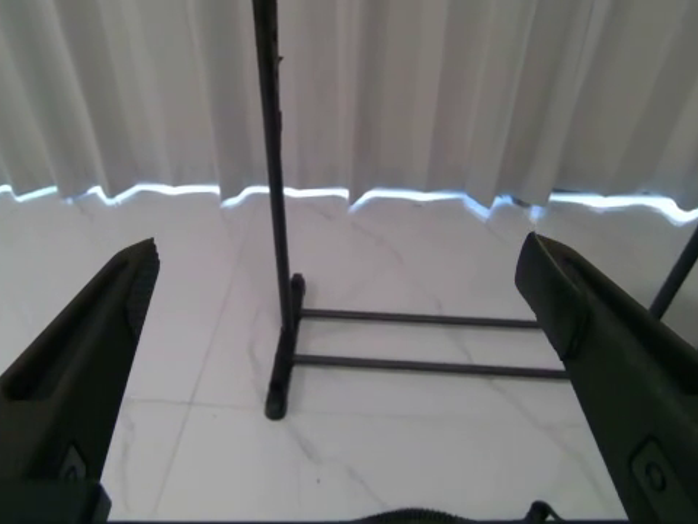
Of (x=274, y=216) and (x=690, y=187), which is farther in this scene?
(x=690, y=187)

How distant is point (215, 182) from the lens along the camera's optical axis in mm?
1485

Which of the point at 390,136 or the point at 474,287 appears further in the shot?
the point at 390,136

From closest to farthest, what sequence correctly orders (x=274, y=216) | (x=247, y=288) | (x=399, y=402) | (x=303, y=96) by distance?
(x=274, y=216)
(x=399, y=402)
(x=247, y=288)
(x=303, y=96)

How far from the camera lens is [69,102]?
4.334 ft

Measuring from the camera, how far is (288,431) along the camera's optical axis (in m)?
0.861

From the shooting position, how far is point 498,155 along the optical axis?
1.392 m

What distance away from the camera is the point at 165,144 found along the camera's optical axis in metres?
1.410

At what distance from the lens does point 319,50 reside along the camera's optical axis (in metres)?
1.263

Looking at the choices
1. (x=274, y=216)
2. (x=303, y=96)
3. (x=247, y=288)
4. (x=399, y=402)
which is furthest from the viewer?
(x=303, y=96)

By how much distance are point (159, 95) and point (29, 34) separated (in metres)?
0.372

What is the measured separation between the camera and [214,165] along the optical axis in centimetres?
144.2

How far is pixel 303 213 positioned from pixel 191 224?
1.104 ft

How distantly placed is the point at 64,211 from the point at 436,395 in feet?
4.011

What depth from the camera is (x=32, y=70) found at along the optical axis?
1.246m

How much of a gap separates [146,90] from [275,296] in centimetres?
73.2

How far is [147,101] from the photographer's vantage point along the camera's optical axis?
133.9 cm

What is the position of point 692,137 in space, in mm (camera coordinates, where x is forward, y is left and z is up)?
(1424, -967, 352)

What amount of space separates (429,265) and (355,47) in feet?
1.971

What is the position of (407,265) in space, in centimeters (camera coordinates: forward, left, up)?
(126.9, -15.3, -0.9)

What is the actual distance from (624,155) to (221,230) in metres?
1.194

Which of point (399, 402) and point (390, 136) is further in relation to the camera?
point (390, 136)

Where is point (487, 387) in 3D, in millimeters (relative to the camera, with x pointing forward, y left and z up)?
(967, -273, -249)
